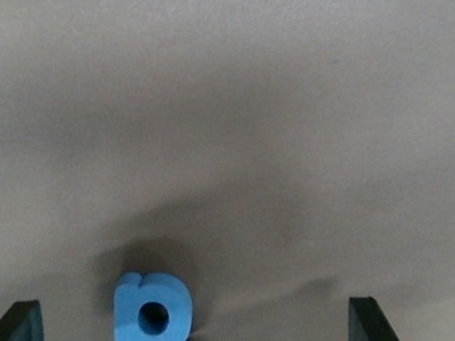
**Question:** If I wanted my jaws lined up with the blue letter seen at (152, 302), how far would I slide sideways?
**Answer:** left by 0.6 in

